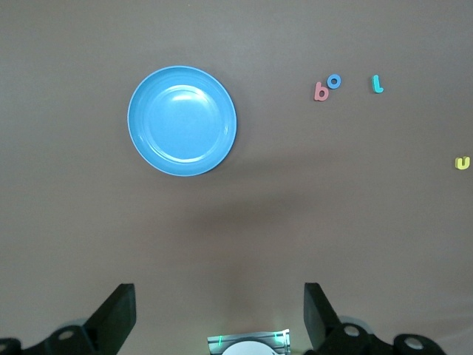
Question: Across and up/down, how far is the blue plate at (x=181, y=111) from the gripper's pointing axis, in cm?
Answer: Left by 9.7 cm; up by 15.8 cm

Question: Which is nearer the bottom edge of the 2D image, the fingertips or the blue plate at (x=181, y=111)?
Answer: The fingertips

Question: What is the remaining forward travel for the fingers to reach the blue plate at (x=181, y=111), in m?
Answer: About 0.382 m

